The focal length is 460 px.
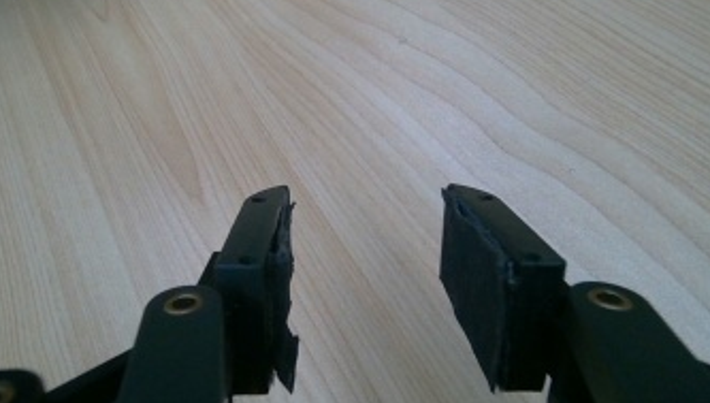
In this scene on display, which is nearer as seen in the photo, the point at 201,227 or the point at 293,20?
the point at 201,227

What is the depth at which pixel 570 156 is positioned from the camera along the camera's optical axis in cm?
17.2

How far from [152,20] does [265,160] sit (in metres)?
0.120

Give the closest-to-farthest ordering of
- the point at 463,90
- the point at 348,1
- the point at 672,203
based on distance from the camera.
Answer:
the point at 672,203 → the point at 463,90 → the point at 348,1

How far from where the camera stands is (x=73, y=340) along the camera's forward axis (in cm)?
16.7

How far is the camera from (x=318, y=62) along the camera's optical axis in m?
0.209

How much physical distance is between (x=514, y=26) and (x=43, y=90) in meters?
0.234

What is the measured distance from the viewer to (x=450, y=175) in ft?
0.575

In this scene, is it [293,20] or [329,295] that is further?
[293,20]

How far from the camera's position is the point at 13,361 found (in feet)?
0.547

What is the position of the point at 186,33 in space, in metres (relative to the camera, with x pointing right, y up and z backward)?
(-0.087, 0.087, -0.232)

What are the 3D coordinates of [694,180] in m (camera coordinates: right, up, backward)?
(0.114, 0.007, -0.162)

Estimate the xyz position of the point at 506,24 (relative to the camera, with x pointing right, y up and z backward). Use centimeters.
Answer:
(6.5, 7.7, -20.3)

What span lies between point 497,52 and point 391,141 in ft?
0.201

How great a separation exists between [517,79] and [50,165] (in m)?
0.211

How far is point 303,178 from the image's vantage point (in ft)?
0.601

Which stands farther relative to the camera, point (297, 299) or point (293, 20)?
point (293, 20)

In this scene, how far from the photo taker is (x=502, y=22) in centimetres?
20.4

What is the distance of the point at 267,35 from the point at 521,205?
0.465 ft

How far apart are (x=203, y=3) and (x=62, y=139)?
0.330ft

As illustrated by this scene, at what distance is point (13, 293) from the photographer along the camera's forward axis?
0.180 m

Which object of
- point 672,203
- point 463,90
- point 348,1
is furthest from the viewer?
point 348,1

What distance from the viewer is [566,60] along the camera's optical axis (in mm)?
190
